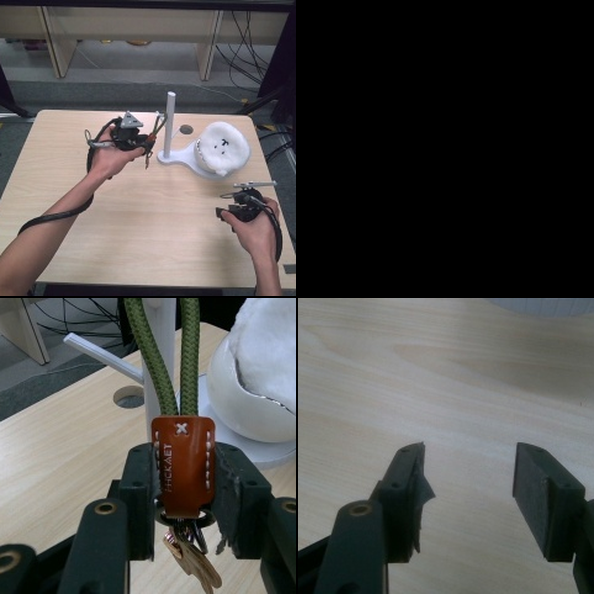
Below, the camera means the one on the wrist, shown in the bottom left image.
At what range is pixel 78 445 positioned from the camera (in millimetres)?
319

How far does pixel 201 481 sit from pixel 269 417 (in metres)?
0.175

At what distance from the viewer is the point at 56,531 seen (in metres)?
0.252

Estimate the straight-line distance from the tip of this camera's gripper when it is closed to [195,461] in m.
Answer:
0.026

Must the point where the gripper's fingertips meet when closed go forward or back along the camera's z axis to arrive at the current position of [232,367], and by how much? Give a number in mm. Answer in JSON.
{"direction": "forward", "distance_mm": 125}

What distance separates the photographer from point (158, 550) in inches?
9.23

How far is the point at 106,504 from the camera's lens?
7.0cm

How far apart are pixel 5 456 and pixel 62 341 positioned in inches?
63.73

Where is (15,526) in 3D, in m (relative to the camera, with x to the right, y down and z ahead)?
(-0.125, 0.077, 0.258)

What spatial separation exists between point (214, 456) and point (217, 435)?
8.50 inches

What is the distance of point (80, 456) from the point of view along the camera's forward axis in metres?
0.309

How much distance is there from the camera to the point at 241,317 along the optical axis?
8.77 inches

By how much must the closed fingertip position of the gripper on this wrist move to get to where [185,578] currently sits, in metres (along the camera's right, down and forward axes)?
(0.015, 0.103, 0.107)

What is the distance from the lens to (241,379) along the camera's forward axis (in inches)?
9.22

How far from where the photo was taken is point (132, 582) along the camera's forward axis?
0.719 feet

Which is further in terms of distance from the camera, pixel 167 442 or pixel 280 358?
pixel 280 358

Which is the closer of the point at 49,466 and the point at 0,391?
the point at 49,466

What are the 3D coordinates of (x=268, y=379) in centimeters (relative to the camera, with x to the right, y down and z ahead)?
(10.2, -5.6, 22.1)

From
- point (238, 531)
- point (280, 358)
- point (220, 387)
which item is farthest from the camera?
point (220, 387)

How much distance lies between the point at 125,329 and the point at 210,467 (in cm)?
141.7

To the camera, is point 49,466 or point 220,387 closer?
point 220,387

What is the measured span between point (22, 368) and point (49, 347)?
0.760 ft

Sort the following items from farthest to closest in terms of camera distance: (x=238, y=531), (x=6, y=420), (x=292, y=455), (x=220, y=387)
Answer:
(x=6, y=420) → (x=292, y=455) → (x=220, y=387) → (x=238, y=531)

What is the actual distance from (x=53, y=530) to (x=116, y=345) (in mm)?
1572

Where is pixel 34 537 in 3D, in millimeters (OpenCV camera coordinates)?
(-105, 85, 250)

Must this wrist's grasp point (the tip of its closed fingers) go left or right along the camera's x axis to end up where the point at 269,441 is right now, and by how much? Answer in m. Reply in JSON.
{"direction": "right", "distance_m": 0.108}

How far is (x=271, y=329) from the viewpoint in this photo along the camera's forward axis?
0.215 m
